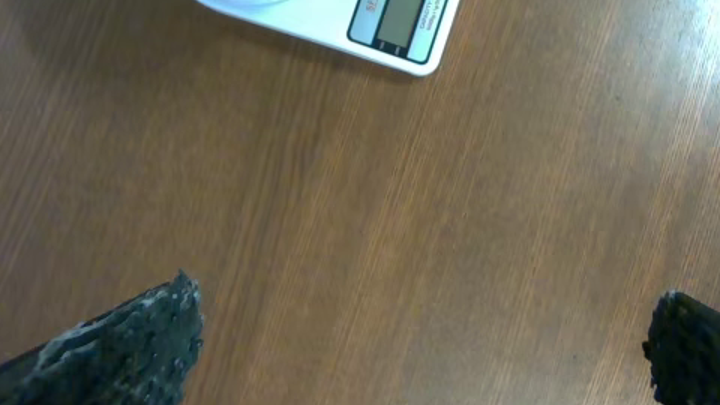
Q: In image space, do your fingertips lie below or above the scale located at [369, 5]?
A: below
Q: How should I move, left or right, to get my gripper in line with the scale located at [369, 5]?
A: left
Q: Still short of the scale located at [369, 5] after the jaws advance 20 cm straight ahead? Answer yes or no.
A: yes
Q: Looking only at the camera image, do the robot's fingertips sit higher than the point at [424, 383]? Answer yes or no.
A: yes
